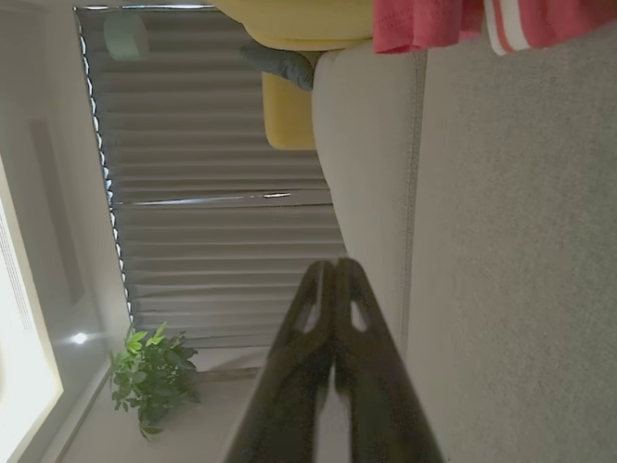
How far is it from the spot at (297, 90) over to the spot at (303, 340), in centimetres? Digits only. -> 279.6
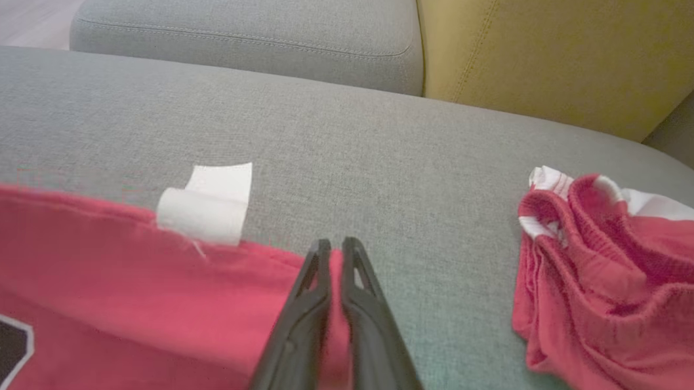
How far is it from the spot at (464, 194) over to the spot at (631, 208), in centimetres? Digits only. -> 9.7
